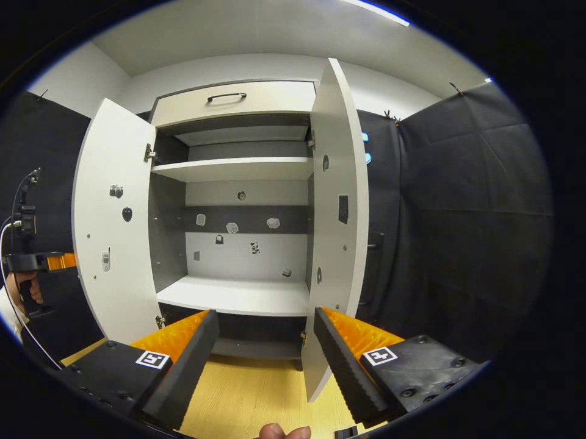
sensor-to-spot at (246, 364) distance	50.9cm.
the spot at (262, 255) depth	71.7cm.
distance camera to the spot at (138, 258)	36.4cm.
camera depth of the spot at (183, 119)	39.7cm.
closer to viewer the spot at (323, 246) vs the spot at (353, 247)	The spot at (353, 247).
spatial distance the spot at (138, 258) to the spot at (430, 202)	112.4cm.
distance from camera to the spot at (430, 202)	76.5cm.
